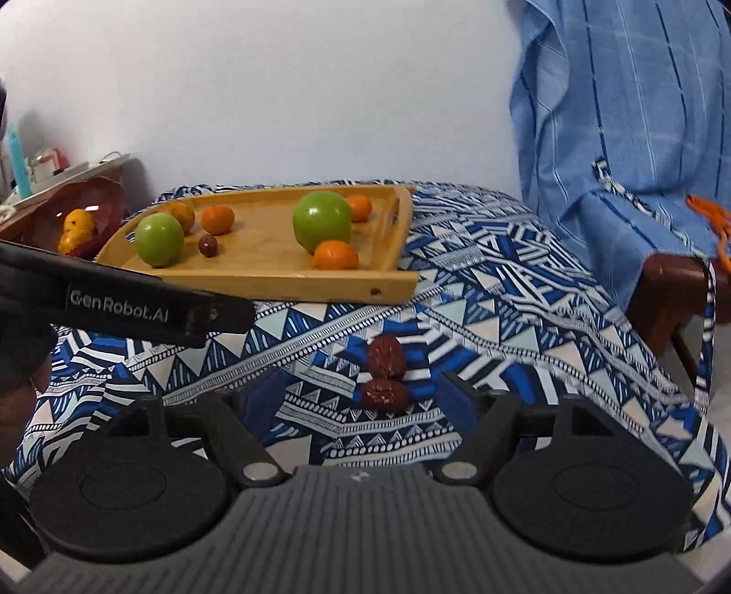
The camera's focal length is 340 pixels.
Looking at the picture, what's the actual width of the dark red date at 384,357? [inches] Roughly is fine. 1 inch
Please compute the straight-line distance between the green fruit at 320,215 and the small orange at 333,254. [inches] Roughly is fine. 2 inches
